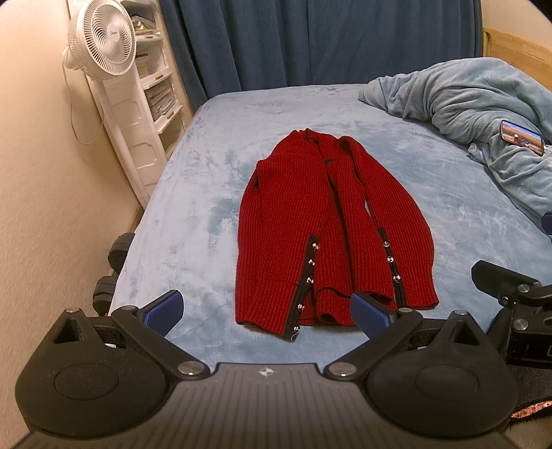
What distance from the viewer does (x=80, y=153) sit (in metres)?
0.817

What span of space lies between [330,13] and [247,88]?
69.5 cm

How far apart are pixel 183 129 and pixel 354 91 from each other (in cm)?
105.8

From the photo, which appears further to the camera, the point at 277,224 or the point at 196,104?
the point at 196,104

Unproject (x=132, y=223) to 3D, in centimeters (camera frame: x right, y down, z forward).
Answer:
(-72.2, -4.0, 122.5)

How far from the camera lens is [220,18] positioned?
103.1cm

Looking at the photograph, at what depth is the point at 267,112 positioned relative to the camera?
1061mm

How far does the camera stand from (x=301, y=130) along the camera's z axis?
87.7cm

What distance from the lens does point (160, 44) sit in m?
1.083

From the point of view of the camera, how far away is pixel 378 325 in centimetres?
10.1

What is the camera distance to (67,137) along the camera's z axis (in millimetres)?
729

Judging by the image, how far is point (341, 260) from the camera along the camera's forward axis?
0.391 meters

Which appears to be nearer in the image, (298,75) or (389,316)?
(389,316)

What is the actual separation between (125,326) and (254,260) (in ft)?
1.166

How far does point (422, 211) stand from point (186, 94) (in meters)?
1.463

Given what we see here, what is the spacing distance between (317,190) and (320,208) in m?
0.053

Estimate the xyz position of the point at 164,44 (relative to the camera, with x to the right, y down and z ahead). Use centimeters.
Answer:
(-60.9, -108.7, 110.8)

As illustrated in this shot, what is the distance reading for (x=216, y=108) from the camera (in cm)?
119.8

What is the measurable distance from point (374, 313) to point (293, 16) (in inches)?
62.21

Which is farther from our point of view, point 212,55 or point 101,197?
point 212,55

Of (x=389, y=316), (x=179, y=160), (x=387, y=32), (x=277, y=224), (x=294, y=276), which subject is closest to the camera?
(x=389, y=316)

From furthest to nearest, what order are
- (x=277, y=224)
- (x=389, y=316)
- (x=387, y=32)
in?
(x=387, y=32)
(x=277, y=224)
(x=389, y=316)

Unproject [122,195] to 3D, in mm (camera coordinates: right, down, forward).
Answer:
(-748, -181, 1153)
